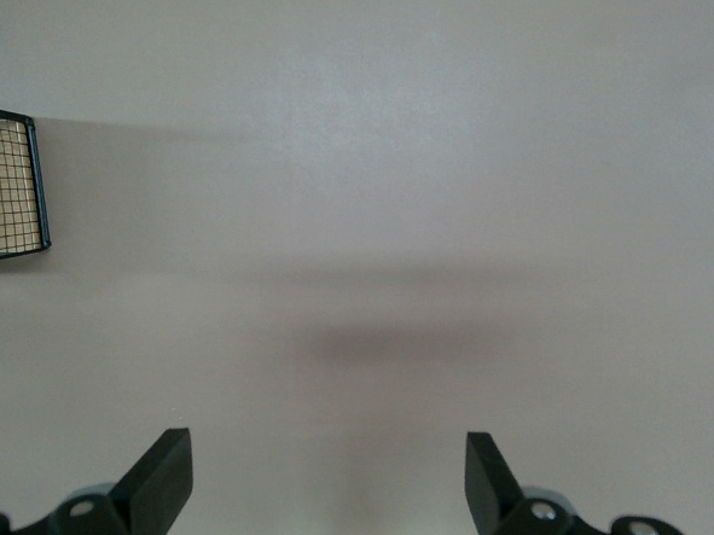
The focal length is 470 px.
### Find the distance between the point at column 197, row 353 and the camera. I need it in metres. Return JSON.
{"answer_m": 0.599}

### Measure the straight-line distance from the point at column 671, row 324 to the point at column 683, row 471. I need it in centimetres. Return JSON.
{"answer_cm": 20.6}

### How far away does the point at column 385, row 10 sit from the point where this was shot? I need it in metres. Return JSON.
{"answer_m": 0.522}

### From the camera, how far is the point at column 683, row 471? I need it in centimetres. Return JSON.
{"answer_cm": 60.0}

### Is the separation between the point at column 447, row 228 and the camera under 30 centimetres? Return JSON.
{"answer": false}

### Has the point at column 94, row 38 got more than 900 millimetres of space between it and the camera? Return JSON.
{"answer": false}

